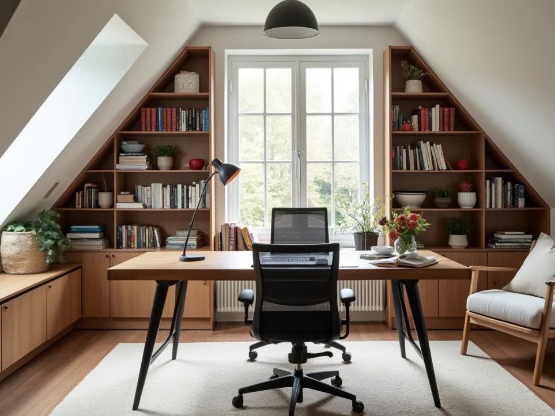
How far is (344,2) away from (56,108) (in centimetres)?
236

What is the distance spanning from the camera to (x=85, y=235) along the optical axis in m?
4.97

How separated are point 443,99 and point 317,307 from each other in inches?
120

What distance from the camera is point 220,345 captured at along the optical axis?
14.4 feet

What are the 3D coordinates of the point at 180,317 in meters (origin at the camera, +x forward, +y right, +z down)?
(3.98, -0.70, 0.79)

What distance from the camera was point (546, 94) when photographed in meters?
3.33

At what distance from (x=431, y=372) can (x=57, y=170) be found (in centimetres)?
320

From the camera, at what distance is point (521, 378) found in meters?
3.57

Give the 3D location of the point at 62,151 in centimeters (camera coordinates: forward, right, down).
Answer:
(414, -161, -42)

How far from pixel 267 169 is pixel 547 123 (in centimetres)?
253

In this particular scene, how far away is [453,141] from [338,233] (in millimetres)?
1410

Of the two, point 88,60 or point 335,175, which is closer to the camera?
point 88,60

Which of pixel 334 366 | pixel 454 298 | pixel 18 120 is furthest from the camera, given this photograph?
pixel 454 298

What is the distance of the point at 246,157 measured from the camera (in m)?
5.28

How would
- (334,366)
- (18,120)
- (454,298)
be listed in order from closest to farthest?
(18,120) < (334,366) < (454,298)

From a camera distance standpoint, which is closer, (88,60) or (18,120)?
(18,120)

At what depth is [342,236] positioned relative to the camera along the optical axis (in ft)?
17.0

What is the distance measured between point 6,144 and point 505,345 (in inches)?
151

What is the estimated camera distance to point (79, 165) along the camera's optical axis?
4851 mm

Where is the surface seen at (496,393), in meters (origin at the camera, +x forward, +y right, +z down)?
(3.29, 1.34, 1.14)

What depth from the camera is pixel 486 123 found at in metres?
4.68

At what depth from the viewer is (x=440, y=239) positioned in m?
5.16

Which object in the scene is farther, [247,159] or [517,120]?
[247,159]
